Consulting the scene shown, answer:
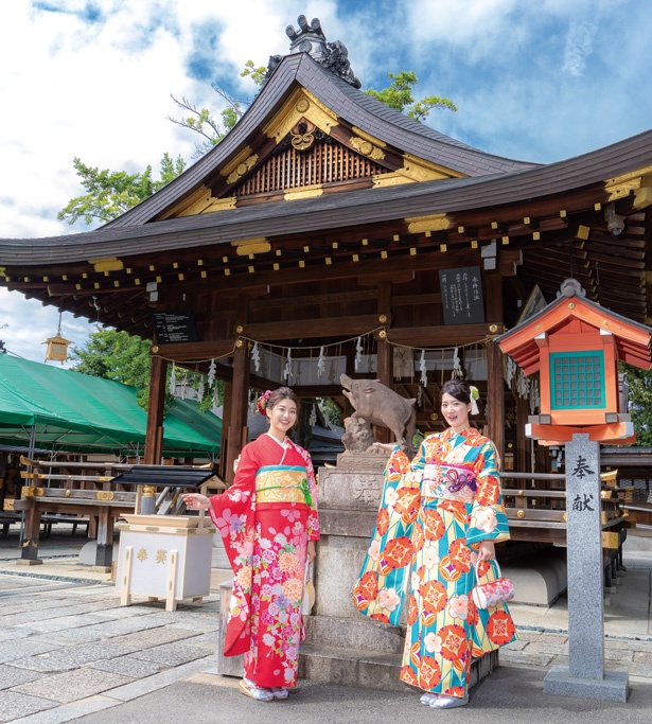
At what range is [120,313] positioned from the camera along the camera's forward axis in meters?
11.8

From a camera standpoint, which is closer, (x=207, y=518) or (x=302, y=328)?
(x=207, y=518)

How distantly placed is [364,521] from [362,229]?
16.0ft

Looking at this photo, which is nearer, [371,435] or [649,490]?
[371,435]

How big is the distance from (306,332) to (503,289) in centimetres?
291

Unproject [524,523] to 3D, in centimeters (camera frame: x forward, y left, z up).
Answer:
(686, -209, -170)

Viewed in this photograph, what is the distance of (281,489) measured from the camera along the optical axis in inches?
145

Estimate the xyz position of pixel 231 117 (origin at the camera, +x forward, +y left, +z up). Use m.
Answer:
(19.41, 2.82, 7.31)

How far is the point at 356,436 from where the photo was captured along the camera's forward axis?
15.2ft

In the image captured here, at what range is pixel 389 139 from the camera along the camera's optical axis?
9977mm

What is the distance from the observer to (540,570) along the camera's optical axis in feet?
24.6

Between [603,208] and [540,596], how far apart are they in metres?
4.30

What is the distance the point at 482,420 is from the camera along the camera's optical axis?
49.2 ft

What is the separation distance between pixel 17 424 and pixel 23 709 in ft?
25.8

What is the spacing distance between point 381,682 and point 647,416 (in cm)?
1858

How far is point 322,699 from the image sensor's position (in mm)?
3506

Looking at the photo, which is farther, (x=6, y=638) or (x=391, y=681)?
(x=6, y=638)

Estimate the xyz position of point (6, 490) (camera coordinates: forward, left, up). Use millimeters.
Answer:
(15570, 7644, -3073)

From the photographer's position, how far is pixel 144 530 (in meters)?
6.24

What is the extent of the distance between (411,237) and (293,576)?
547cm

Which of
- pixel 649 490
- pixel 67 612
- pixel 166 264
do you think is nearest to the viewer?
pixel 67 612

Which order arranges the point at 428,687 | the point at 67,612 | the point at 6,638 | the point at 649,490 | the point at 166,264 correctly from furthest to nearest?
the point at 649,490, the point at 166,264, the point at 67,612, the point at 6,638, the point at 428,687

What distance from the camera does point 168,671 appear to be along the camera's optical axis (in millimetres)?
4000
